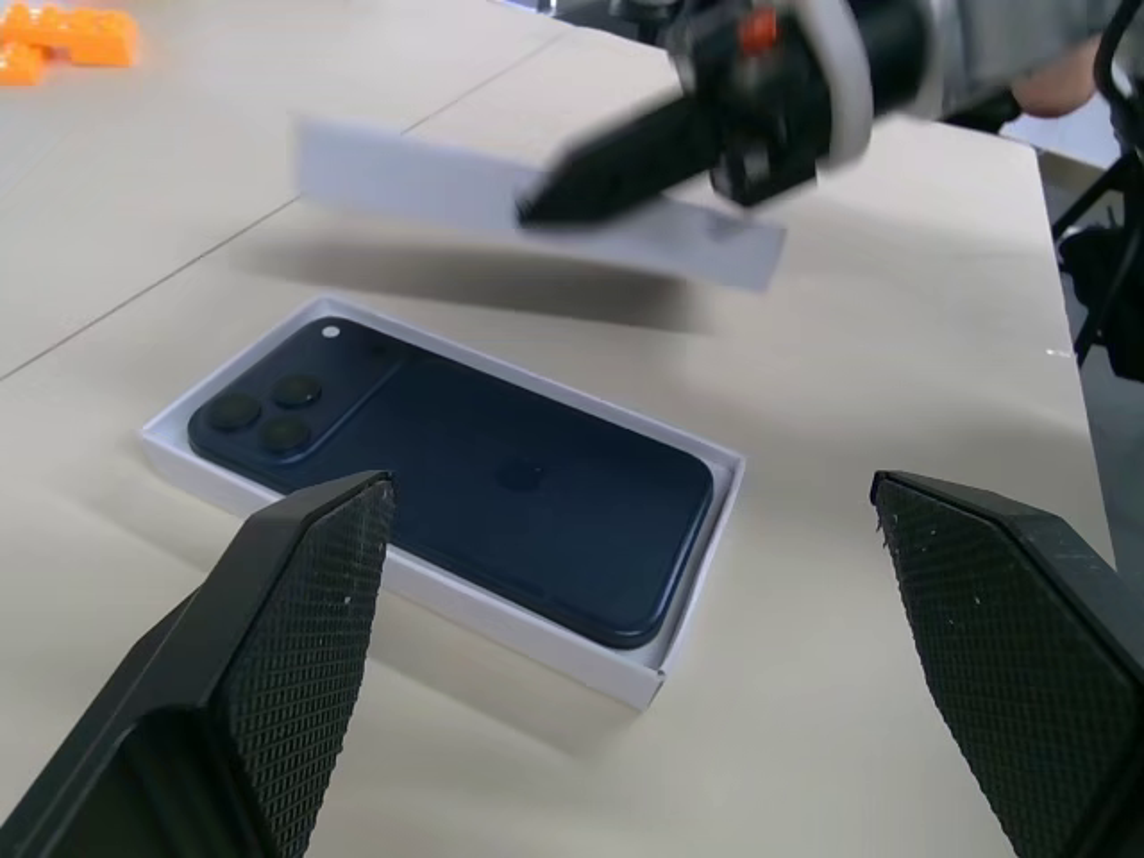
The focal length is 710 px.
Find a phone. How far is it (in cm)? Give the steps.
Position in the image: (533, 499)
Endpoints: (233, 384), (685, 564)
Apparent span = √((685 - 233)² + (564 - 384)²) = 487 px
Physical span ≈ 15.8 cm
Depth = focal length × physical span / apparent span = 710 × 15.8 / 487 = 23.0 cm
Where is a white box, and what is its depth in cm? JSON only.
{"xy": [630, 674], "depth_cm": 17.8}
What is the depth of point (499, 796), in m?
0.164
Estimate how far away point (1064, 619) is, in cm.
6.4
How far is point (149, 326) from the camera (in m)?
0.265
